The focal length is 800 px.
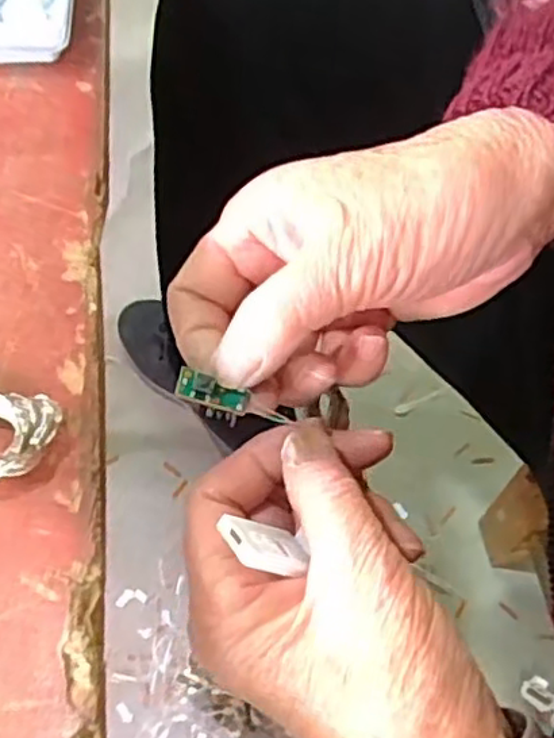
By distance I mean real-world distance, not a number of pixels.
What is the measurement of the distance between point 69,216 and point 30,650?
5.15 inches

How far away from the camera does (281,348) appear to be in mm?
236

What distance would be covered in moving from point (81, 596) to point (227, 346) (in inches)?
3.46

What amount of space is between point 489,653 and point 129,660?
32.3 cm

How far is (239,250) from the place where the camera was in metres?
0.260

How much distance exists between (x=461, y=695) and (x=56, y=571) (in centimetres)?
10.6

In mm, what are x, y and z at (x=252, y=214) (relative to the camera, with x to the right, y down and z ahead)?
(-8, -47, 256)

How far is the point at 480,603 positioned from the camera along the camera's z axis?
2.362 ft

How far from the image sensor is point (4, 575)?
192 millimetres

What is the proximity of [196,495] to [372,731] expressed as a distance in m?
0.083

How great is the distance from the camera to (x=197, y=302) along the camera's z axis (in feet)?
0.872

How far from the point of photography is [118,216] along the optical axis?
0.899 metres

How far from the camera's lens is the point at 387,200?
0.237 meters

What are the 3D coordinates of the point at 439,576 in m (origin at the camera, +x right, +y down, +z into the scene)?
(0.151, 0.196, 0.736)

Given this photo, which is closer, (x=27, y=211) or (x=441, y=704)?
(x=441, y=704)

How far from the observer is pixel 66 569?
192mm

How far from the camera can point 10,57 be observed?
10.76 inches

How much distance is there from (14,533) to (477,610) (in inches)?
23.78

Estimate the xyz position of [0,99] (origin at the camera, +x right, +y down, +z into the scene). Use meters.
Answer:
(-0.092, -0.088, 0.271)
